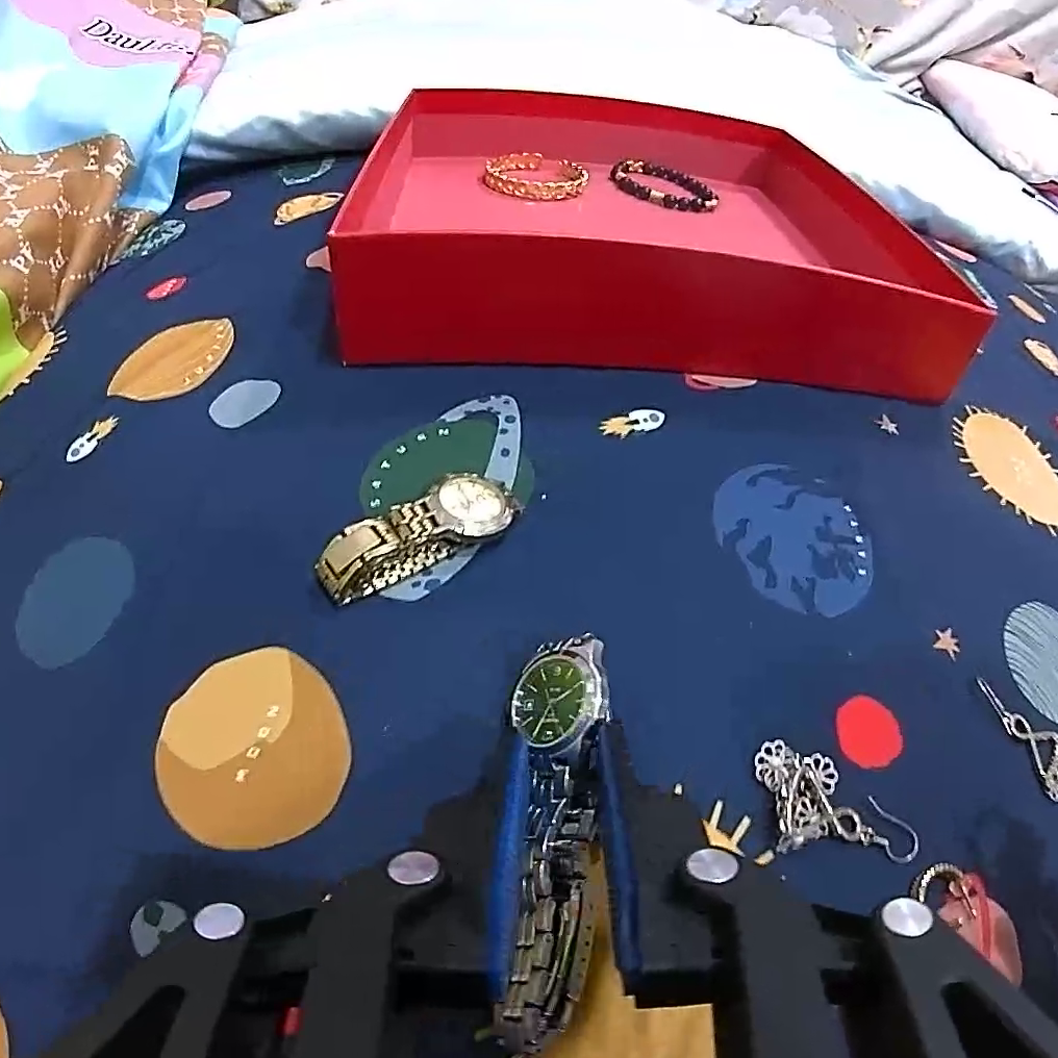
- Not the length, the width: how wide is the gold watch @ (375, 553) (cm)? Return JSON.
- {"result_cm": 1.7}
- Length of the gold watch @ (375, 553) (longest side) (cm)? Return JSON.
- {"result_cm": 5.4}
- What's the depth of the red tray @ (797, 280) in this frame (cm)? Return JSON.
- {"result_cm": 18.0}
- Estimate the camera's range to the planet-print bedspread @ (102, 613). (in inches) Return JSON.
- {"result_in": 5.3}
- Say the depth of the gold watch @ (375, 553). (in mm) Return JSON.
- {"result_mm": 145}
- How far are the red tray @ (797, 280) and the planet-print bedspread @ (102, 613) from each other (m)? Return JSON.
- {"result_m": 0.226}
